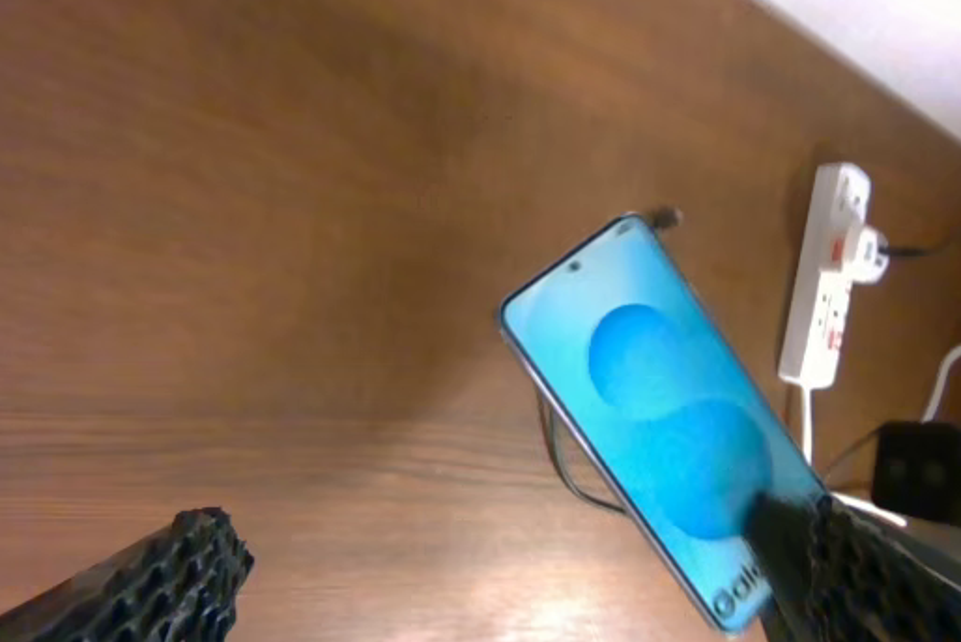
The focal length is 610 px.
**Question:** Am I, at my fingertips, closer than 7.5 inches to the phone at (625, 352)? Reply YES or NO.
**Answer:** YES

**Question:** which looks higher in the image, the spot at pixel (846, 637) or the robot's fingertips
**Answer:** the robot's fingertips

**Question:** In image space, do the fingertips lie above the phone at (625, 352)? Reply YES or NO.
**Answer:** NO

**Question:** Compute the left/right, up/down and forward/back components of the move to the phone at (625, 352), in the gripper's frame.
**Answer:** 1.3 inches right, 1.2 inches down, 4.6 inches forward

